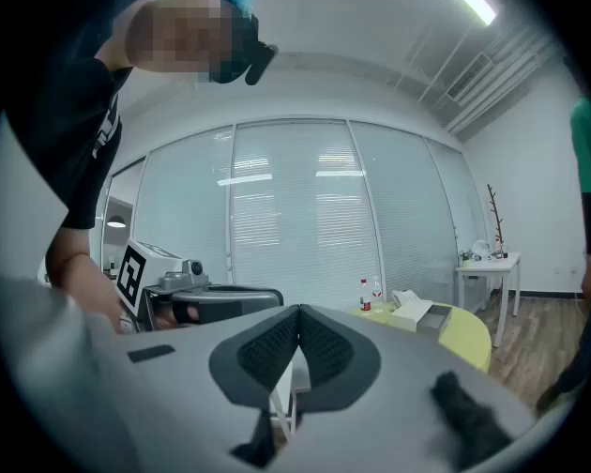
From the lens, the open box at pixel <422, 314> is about 18 inches away.
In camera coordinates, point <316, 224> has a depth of 40 inches.
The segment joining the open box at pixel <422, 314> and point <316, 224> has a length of 32 inches.
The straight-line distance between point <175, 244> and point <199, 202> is 15 inches.
